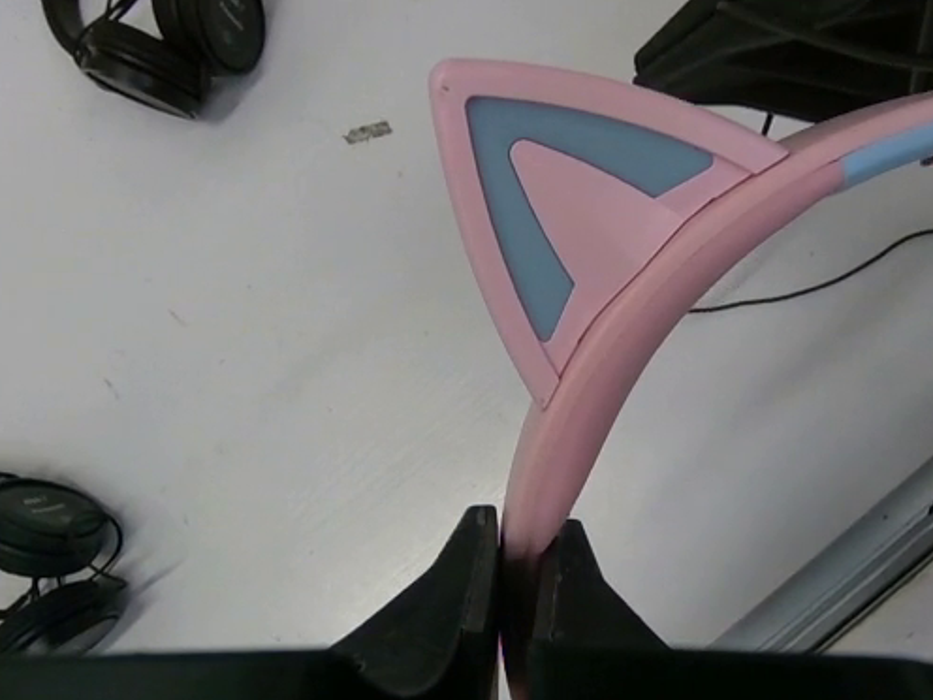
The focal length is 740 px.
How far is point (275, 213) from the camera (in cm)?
48.1
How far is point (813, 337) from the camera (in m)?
0.441
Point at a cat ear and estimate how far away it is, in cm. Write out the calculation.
Position in the image: (578, 174)
Endpoints: (441, 64), (646, 261)
Span in pixels = √((646 - 441)² + (261 - 64)²) = 284 px
Real span ≈ 4.2 cm
Depth = focal length · real span / span in pixels = 740 · 4.2 / 284 = 10.9 cm
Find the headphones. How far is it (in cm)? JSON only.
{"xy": [213, 25], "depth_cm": 44.0}
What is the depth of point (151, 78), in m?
0.432
